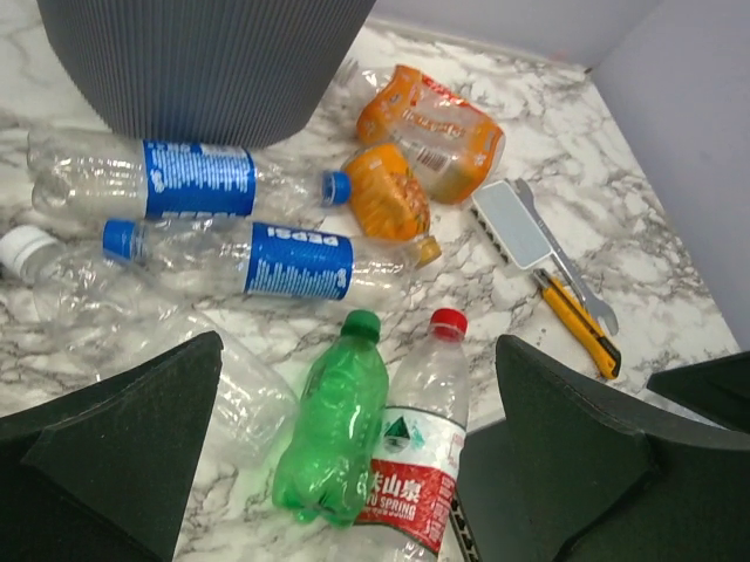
Which way is the green bottle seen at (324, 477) from the gripper, left or right? Reply in plain English.
Left, no doubt.
Which way is the yellow knife from the gripper, left or right? Reply in plain English.
Right, no doubt.
How far past the fingertips, in the pointing direction, is the green bottle? Reply in plain English.
Approx. 0.6 cm.
What advance is still needed to bring the fingertips level with the yellow knife? Reply in plain English.
Close to 20.4 cm.
